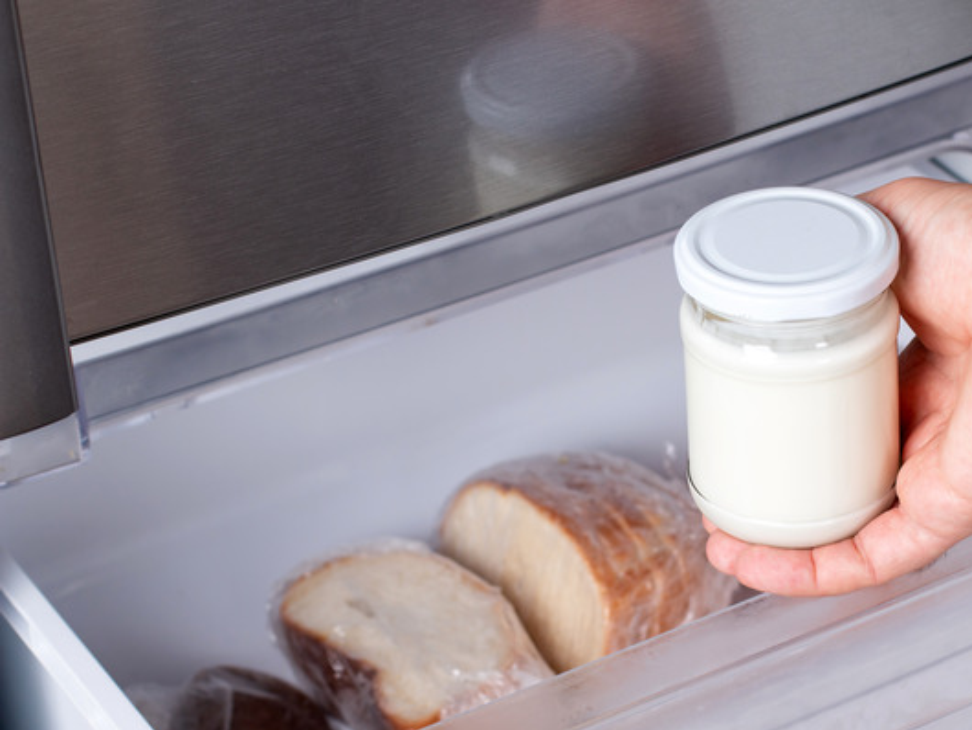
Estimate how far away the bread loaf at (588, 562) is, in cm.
117.9
